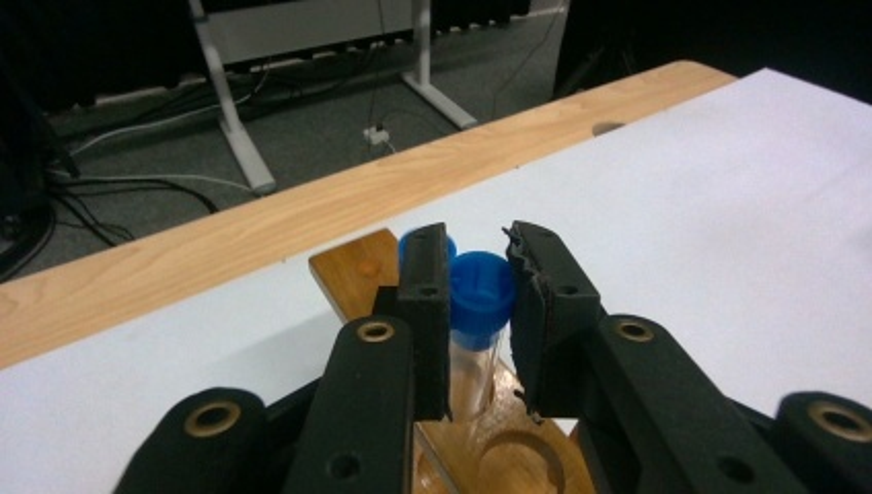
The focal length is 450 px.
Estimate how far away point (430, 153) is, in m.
0.417
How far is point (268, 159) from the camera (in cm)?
143.1
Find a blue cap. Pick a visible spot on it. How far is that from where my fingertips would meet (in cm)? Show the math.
Where the fingertips would meet: at (476, 273), depth ≈ 11.2 cm
Blue cap: at (482, 283), depth ≈ 9.6 cm
Forward = object depth − fingertip depth = 9.6 − 11.2 = -1.6 cm
Right of the fingertips ≈ 0.0 cm
Down from the fingertips ≈ 0.1 cm
Straight-line distance = √(forward² + right² + down²) = √((-1.6)² + 0.0² + 0.1²) = 1.6 cm
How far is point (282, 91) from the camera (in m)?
1.776
